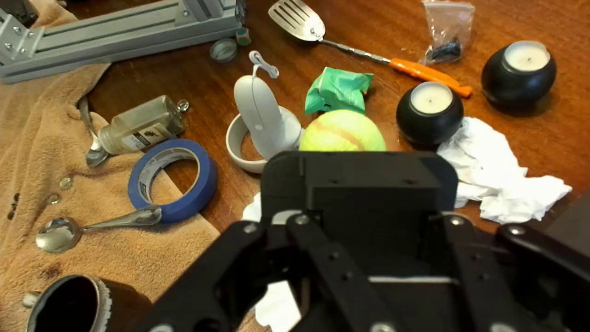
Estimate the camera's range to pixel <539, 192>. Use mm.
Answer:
290 mm
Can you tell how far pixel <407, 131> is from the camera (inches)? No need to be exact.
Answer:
14 in
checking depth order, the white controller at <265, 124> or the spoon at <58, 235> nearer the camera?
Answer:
The white controller
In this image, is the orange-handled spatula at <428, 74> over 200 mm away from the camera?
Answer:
Yes
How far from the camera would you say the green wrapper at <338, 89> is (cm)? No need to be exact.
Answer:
40 cm
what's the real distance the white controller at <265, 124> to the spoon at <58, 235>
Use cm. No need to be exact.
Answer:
31 cm
